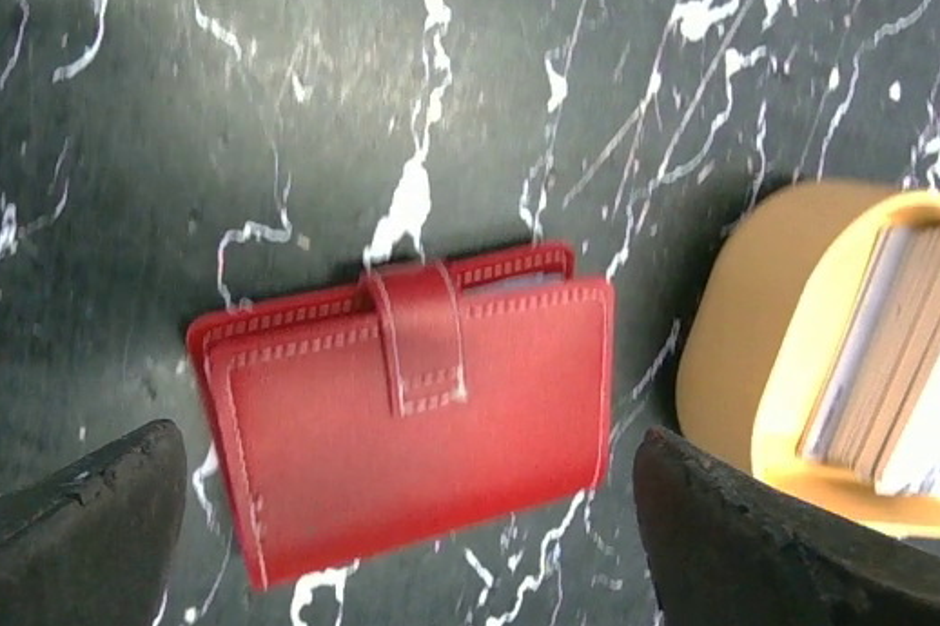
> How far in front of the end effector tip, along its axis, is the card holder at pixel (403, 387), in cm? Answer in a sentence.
Depth-wise, along the approach, the card holder at pixel (403, 387) lies in front of the fingers by 3.4 cm.
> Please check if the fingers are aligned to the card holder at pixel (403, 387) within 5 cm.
yes
